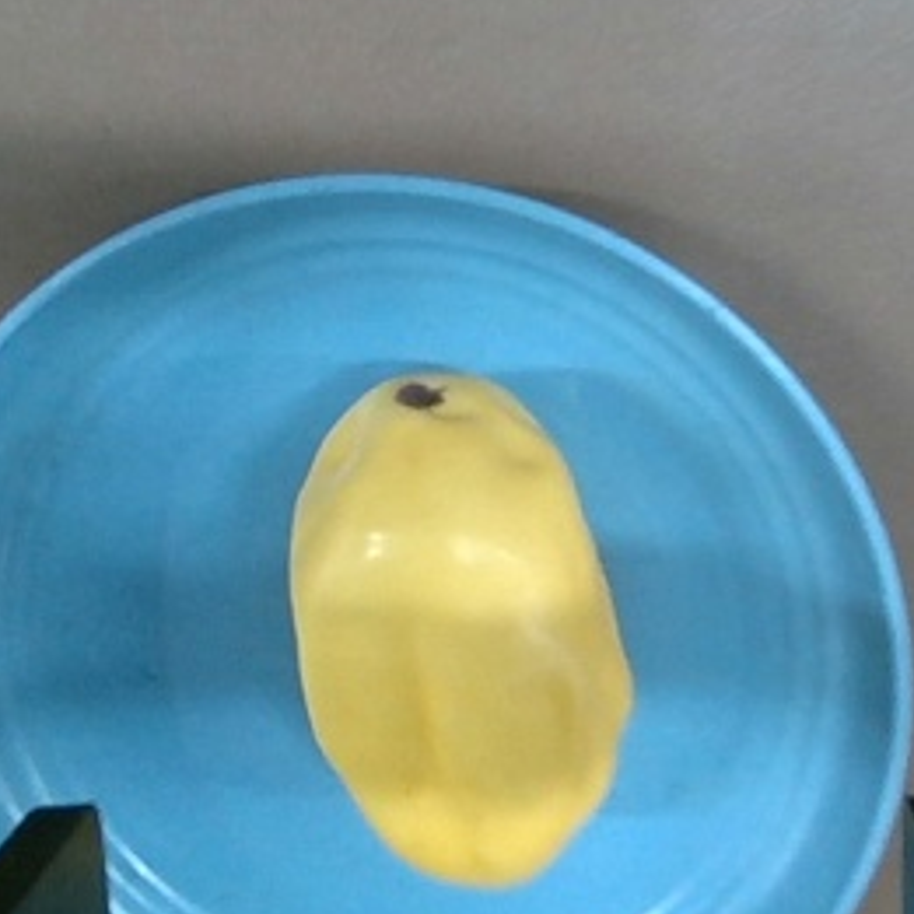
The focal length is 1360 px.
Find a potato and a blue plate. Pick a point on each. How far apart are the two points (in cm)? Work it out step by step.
Potato: at (464, 621), depth ~ 20.9 cm
Blue plate: at (64, 551), depth ~ 27.0 cm
Offset across the image ~ 8.6 cm
Depth offset = 27.0 - 20.9 = 6.1 cm
Total distance = sqrt(offset across the image**2 + depth offset**2) = sqrt(8.6**2 + 6.1**2) = 10.5 cm
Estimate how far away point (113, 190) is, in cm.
26.4
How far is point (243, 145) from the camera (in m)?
0.261
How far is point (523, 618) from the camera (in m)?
0.211
